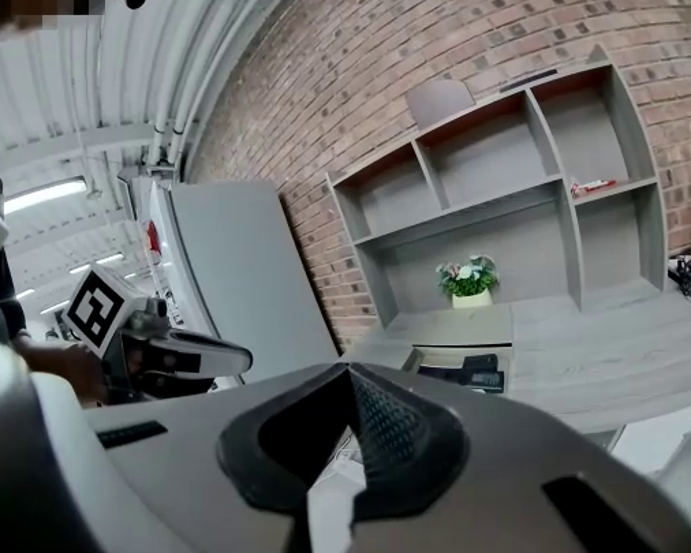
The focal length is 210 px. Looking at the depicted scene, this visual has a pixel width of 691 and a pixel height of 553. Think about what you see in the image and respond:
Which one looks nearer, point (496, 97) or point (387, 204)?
point (496, 97)

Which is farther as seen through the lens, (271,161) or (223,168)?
(223,168)

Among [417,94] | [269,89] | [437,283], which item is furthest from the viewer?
[269,89]

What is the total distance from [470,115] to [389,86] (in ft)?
1.154

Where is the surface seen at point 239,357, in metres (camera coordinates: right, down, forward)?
(-0.108, 0.083, 0.192)

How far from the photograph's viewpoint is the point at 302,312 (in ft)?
3.239

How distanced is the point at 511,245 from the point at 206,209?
3.538ft

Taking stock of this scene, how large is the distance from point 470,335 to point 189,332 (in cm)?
54.0

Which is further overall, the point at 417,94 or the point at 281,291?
the point at 281,291

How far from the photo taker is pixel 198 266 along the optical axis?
66.8 centimetres

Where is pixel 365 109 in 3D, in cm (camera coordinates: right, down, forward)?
(7.2, -61.5, 62.8)

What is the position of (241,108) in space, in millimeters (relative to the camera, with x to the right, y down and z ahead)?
(-702, -1106, 1042)

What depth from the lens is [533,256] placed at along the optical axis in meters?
0.477

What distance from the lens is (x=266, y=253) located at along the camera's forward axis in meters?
0.893

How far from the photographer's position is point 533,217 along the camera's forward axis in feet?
1.459

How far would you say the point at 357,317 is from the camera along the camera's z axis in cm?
102.2

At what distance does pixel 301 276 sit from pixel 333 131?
0.680 meters

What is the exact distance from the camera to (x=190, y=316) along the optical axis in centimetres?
71.8

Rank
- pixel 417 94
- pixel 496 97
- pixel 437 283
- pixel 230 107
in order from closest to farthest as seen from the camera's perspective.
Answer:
pixel 496 97 < pixel 417 94 < pixel 437 283 < pixel 230 107

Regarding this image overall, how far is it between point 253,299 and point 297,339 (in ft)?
0.912

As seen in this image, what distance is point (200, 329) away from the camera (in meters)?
0.678

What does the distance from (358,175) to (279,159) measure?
60.4 centimetres

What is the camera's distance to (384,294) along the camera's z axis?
77.7 cm
